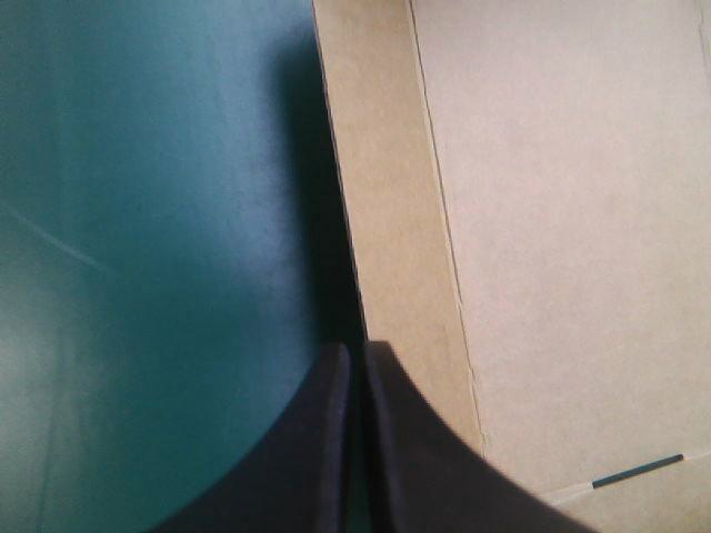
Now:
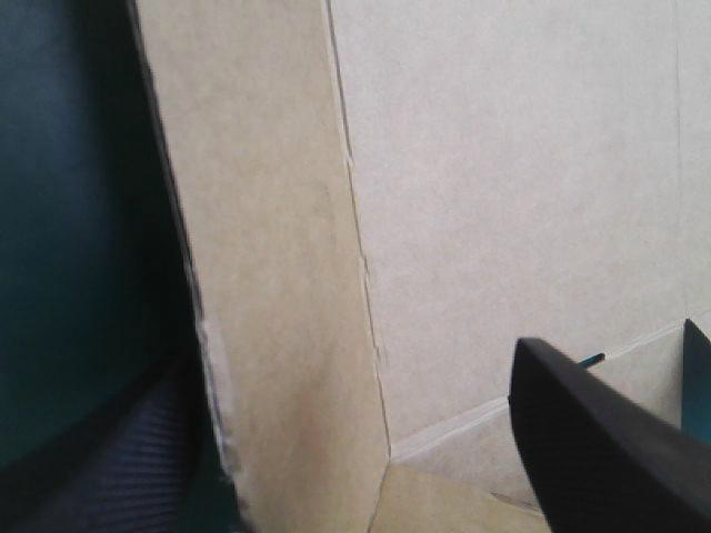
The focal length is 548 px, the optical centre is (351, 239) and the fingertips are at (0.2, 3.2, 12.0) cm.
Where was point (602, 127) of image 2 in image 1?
[664, 272]
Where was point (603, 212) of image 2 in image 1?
[672, 338]
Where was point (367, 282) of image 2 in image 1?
[474, 386]
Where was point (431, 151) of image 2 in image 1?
[519, 296]
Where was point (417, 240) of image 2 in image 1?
[511, 358]
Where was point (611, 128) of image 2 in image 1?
[672, 273]
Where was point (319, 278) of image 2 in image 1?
[437, 384]
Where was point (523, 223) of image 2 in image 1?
[598, 346]
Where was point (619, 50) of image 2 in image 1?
[673, 215]
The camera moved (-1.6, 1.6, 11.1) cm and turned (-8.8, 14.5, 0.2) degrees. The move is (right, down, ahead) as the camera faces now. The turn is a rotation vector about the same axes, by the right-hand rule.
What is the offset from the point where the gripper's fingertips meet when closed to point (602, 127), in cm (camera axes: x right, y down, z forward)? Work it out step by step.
In image 1: (664, 272)
Lens distortion: small
Corrected for the turn = (664, 272) rotated by (8.8, -14.5, -0.2) degrees = (501, 187)
Disparity in x = 501 - 602 = -101 px
Pixels from centre = 501 - 351 = 150 px
Depth = (focal length * move right - pixels from centre * move ahead) / disparity = (548 * (-1.6) - 150 * 11.1) / (-101) = (-876.8 - 1665) / (-101) = -2541.8 / (-101) = 25.2 cm
Right of the camera = (x - centre x) * depth / focal length = (602 - 351) * 25.2 / 548 = 11.5 cm
Down from the camera = (y - centre y) * depth / focal length = (127 - 239) * 25.2 / 548 = -5.2 cm
Offset = (right, down, depth) - fingertips = (11.5, -5.2, 25.2) - (0.2, 3.2, 12.0) = (11.3, -8.4, 13.2) cm
Is that point where the fingertips would close? no
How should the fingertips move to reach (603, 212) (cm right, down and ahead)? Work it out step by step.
In image 1: (672, 338)
Lens distortion: small
Corrected for the turn = (672, 338) rotated by (8.8, -14.5, -0.2) degrees = (504, 246)
Disparity in x = 504 - 603 = -99 px
Pixels from centre = 504 - 351 = 153 px
Depth = (focal length * move right - pixels from centre * move ahead) / disparity = (548 * (-1.6) - 153 * 11.1) / (-99) = (-876.8 - 1698.3) / (-99) = -2575.1 / (-99) = 26.0 cm
Right of the camera = (x - centre x) * depth / focal length = (603 - 351) * 26.0 / 548 = 12.0 cm
Down from the camera = (y - centre y) * depth / focal length = (212 - 239) * 26.0 / 548 = -1.3 cm
Offset = (right, down, depth) - fingertips = (12.0, -1.3, 26.0) - (0.2, 3.2, 12.0) = (11.8, -4.5, 14.0) cm
Is that point where the fingertips would close? no
